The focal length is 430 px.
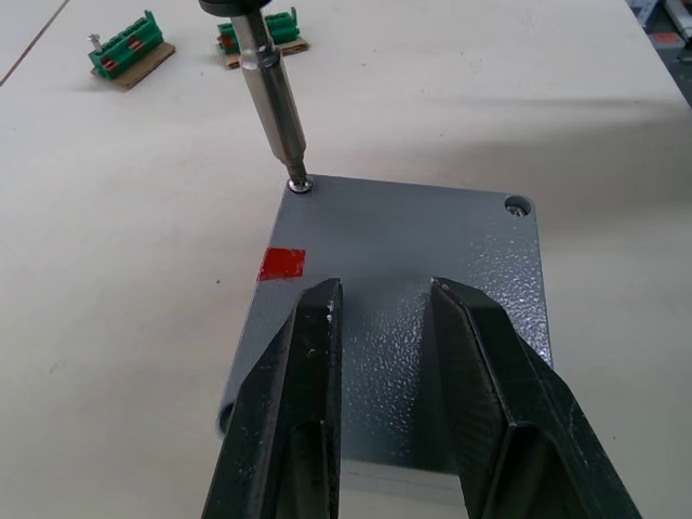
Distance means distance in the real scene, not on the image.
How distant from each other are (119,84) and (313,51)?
0.12 m

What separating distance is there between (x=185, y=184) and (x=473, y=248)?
0.15 metres

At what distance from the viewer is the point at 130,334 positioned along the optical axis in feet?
0.52

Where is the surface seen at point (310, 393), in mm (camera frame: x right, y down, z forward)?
(-5, 19, 61)

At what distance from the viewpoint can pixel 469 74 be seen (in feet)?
0.82

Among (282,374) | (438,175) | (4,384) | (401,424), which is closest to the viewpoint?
(282,374)

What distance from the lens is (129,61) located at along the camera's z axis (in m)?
0.24

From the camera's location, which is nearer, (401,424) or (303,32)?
(401,424)

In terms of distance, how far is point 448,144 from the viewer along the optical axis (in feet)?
0.70

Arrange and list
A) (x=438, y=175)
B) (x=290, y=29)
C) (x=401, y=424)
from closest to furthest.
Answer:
(x=401, y=424) → (x=438, y=175) → (x=290, y=29)

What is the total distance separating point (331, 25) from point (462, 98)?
111mm

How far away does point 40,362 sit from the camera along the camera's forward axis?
0.499 ft

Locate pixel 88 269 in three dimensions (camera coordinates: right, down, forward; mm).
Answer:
(-108, 5, 175)

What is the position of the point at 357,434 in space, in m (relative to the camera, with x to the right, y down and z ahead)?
(0.002, 0.035, 0.085)

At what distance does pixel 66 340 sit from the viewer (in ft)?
0.52

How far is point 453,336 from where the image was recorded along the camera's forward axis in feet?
0.27

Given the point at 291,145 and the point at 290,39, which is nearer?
the point at 291,145

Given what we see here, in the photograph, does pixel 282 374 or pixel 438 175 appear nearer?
pixel 282 374

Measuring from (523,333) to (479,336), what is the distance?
1.30 inches

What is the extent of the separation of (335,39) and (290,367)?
0.26 m

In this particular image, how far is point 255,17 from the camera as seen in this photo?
0.08 m

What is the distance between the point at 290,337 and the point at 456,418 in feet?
0.11

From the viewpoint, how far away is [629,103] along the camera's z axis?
234mm
